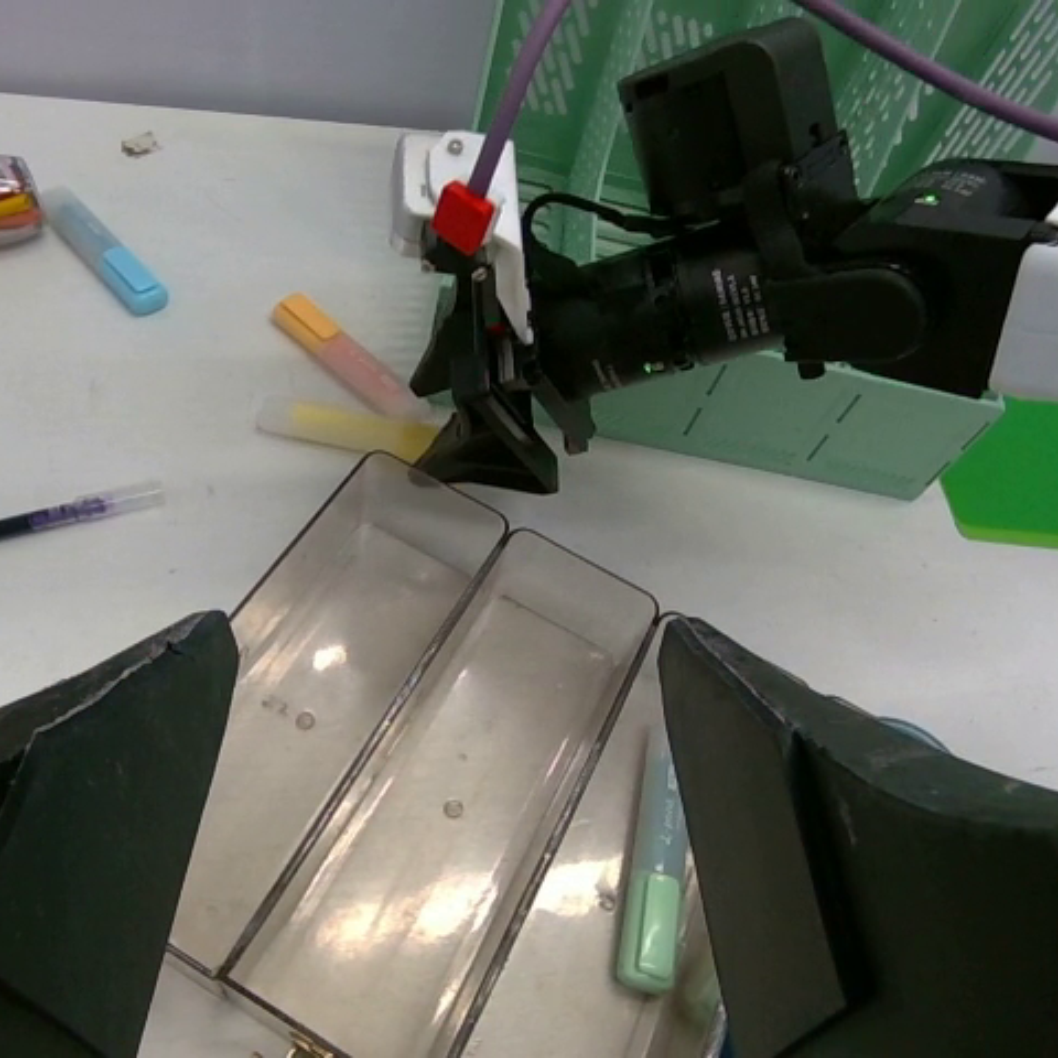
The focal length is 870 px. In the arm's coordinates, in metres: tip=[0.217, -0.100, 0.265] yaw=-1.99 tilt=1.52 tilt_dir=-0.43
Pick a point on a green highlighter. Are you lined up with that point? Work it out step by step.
Green highlighter: pixel (651, 904)
Where the gripper would land if lowered vertically: (330, 942)
Error right in the picture ~ 0.132 m
Error up in the picture ~ 0.017 m
Picture right, in the arm's axes = (cos(yaw), sin(yaw)) = (cos(-1.99), sin(-1.99)) = (-0.407, -0.913)
Picture up, in the arm's axes = (-sin(yaw), cos(yaw)) = (0.913, -0.407)
Move = error right * picture right + error up * picture up = 0.132 * (-0.407, -0.913) + 0.017 * (0.913, -0.407) = (-0.038, -0.127) m
New position = tip + move = (0.217, -0.100) + (-0.038, -0.127) = (0.179, -0.227) m
Distance to move = sqrt((-0.038)**2 + (-0.127)**2) = 0.133 m
Lined up (within 0.02 m)? 0.133 >= 0.02, so no
